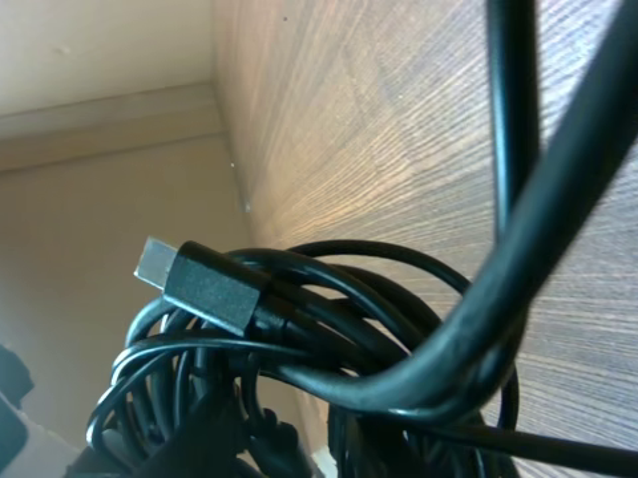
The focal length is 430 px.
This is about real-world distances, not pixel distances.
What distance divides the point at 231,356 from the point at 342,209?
25.3 cm

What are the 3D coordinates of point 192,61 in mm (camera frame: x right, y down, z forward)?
(-234, -327, 776)

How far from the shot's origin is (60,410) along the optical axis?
2.528 feet

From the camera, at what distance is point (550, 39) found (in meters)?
0.136

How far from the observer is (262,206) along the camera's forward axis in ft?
2.211

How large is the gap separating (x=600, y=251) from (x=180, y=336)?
0.421 ft

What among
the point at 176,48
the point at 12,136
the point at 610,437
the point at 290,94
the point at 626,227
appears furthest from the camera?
the point at 12,136

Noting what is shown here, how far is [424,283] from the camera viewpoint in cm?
24.5

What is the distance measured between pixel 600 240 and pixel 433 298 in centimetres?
10.8

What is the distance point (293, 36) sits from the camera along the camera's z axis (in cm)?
34.8

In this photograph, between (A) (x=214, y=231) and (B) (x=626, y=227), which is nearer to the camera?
(B) (x=626, y=227)

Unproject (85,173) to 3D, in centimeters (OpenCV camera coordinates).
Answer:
(-45.2, -12.8, 80.0)

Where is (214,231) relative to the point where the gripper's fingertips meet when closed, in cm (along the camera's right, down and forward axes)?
(-20.2, -4.9, 75.2)

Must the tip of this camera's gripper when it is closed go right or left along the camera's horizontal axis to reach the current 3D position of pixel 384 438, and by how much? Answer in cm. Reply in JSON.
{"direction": "right", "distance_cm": 1.7}

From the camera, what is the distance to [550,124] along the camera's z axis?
0.145m

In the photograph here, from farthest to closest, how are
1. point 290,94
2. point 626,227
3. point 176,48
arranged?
point 176,48
point 290,94
point 626,227

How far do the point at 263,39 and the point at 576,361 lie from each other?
0.392 meters

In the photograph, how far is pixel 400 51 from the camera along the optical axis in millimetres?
213

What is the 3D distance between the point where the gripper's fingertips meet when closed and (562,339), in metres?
0.119

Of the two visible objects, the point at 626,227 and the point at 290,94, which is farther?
the point at 290,94

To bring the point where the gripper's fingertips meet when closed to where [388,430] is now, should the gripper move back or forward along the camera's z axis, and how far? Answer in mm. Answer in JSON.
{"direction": "back", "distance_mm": 26}

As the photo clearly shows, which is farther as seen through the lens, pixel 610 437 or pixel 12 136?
pixel 12 136

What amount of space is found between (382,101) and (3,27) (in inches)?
23.41

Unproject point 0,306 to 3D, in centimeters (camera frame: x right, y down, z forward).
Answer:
(-59.8, 12.6, 76.2)

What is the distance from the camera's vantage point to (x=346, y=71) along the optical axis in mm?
275

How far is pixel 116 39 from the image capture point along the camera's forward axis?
64.7 centimetres

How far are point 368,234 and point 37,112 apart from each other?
78.3 cm
